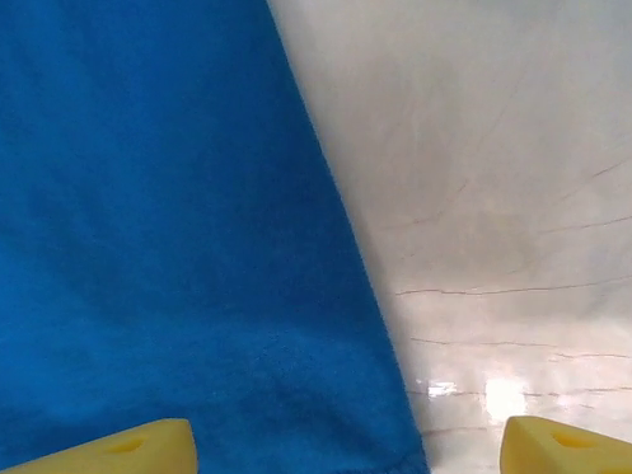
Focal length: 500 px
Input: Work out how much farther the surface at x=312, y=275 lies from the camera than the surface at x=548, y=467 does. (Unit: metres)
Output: 0.045
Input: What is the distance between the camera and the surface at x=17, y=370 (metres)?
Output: 0.132
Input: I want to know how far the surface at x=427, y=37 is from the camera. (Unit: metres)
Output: 0.102
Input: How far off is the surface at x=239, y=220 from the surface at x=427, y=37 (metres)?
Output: 0.056
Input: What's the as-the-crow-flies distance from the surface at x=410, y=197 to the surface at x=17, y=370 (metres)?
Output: 0.110
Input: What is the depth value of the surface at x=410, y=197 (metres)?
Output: 0.110
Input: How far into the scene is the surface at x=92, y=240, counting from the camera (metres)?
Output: 0.121
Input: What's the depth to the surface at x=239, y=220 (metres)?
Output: 0.115
